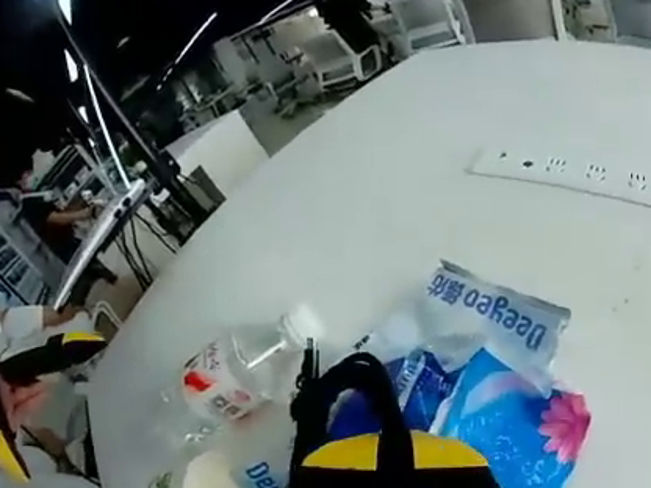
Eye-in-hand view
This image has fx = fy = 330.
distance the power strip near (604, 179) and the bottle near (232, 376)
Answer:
roughly 14 in
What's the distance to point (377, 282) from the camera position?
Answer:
I'd estimate 11 in.
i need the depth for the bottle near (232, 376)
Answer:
That's 8 in.
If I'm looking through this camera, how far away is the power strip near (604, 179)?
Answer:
9 in from the camera.
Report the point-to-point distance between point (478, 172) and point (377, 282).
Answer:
The distance is about 6 in.
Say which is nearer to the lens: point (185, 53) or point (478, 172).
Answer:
Should be point (478, 172).
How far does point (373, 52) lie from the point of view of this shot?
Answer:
Roughly 105 in from the viewpoint.
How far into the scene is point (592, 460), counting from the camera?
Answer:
Looks like 4 in.
